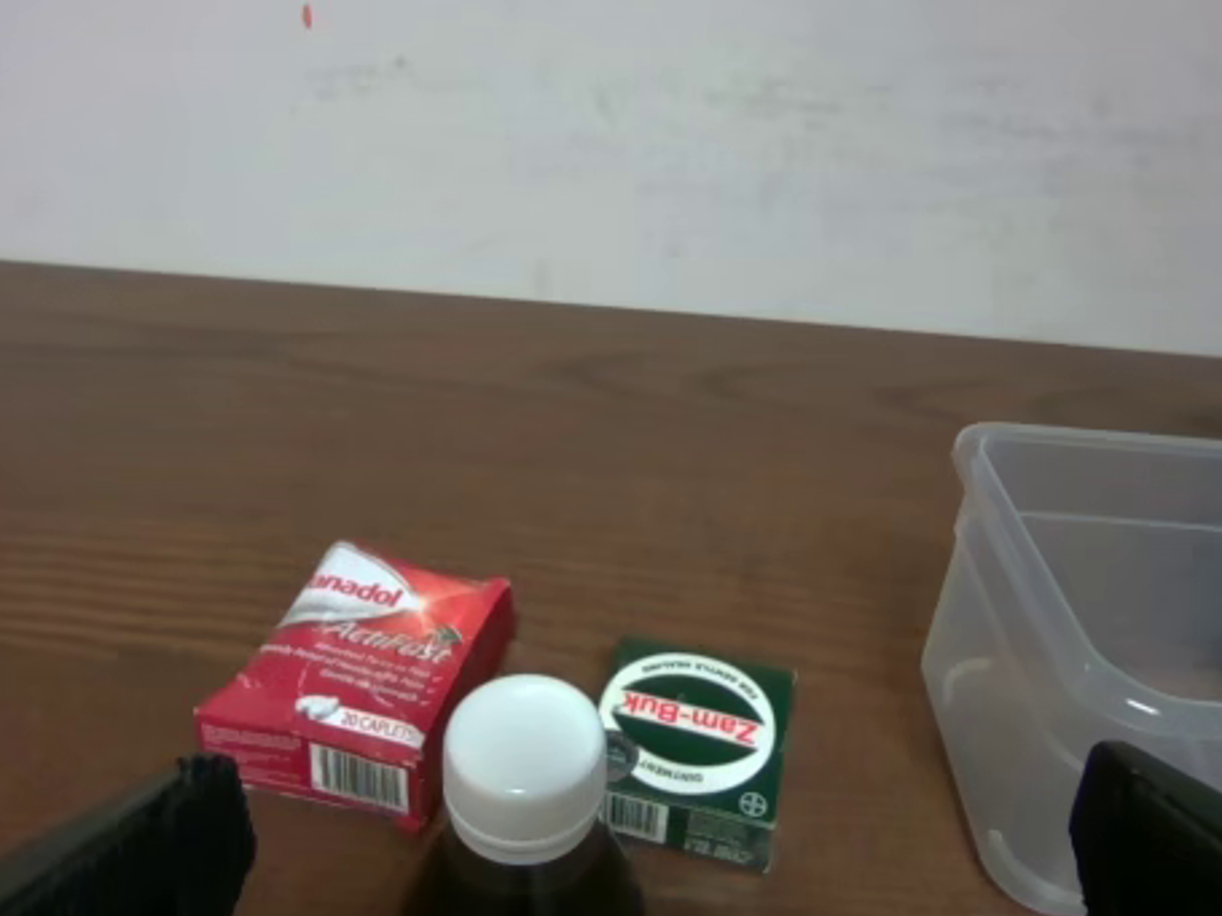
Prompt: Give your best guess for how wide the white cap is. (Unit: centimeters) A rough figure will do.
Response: 3

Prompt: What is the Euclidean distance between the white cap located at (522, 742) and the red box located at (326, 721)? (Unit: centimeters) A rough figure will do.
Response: 12

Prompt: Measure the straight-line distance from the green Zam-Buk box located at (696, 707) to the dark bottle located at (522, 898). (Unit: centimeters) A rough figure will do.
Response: 12

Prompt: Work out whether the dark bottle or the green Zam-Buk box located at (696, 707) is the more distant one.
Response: green Zam-Buk box

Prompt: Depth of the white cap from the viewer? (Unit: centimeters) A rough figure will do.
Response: 16

